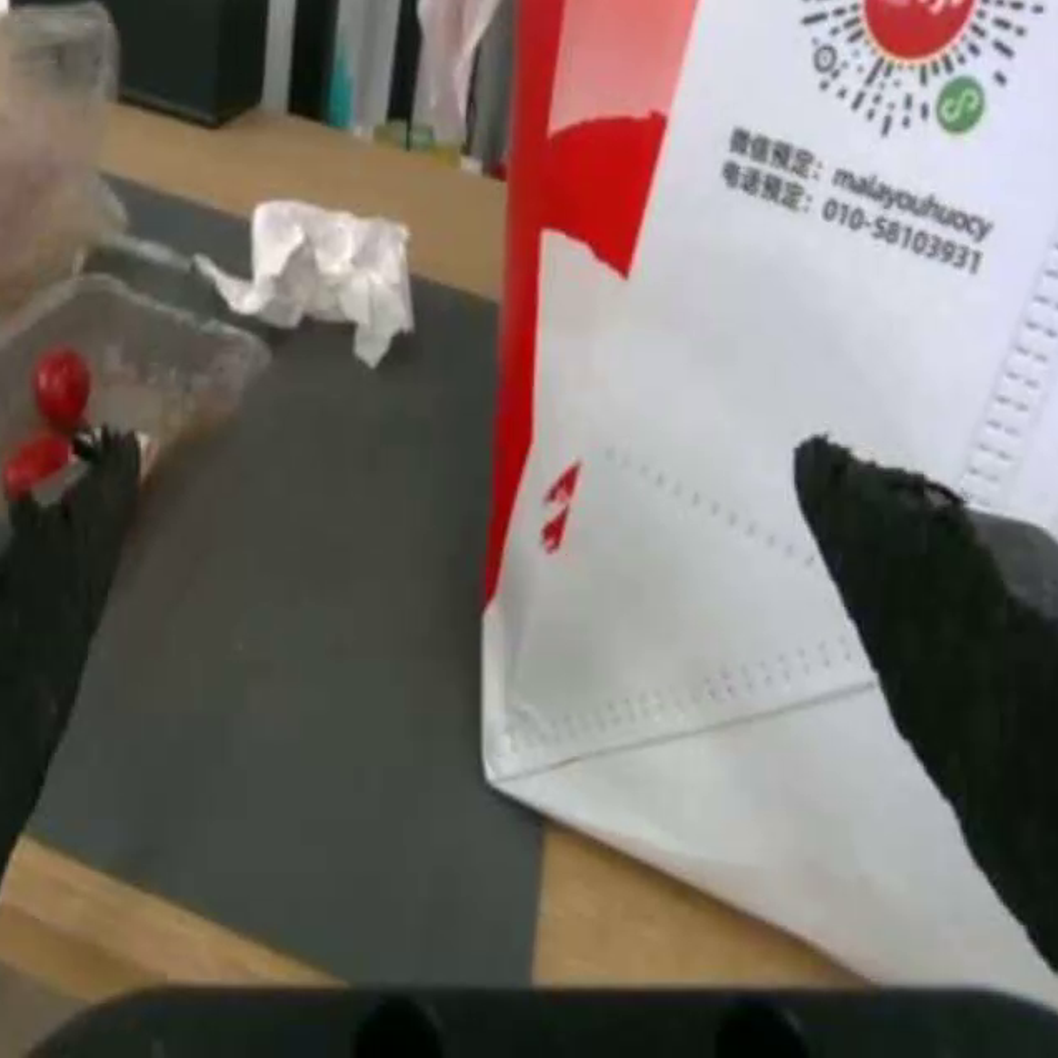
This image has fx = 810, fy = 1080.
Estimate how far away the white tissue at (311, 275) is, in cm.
45.4
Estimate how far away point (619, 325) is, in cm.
21.8
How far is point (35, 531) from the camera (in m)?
0.10
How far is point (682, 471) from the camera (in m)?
0.22
